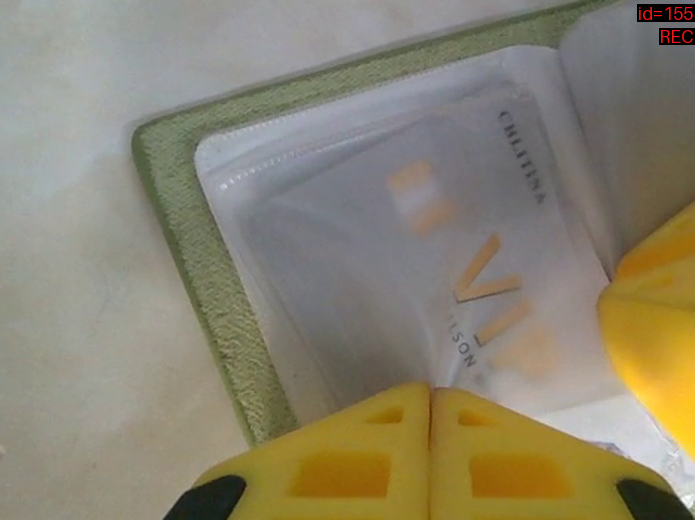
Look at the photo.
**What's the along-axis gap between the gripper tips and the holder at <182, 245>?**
8 mm

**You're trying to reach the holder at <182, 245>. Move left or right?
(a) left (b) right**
(a) left

